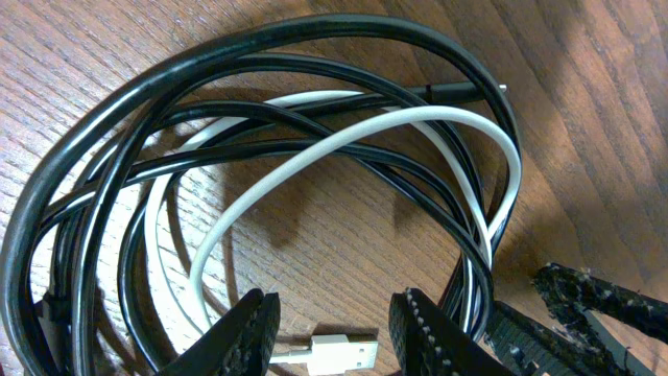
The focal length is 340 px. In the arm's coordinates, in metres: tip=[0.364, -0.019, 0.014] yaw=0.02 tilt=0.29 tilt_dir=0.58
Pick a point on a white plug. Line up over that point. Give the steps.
White plug: pixel (335, 355)
Going straight down, the gripper lands at: (317, 266)
Gap right in the picture ~ 0.006 m
Gap up in the picture ~ -0.039 m
Picture right, in the arm's axes = (cos(yaw), sin(yaw)) = (cos(0.02), sin(0.02)) = (1.000, 0.020)
Picture up, in the arm's axes = (-sin(yaw), cos(yaw)) = (-0.020, 1.000)
Move = gap right * picture right + gap up * picture up = 0.006 * (1.000, 0.020) + (-0.039) * (-0.020, 1.000) = (0.007, -0.039) m
Goal = tip + move = (0.364, -0.019) + (0.007, -0.039) = (0.371, -0.058) m
Distance to move = sqrt(0.007**2 + (-0.039)**2) = 0.040 m
Lined up already (within 0.02 m)? 0.040 >= 0.02, so no
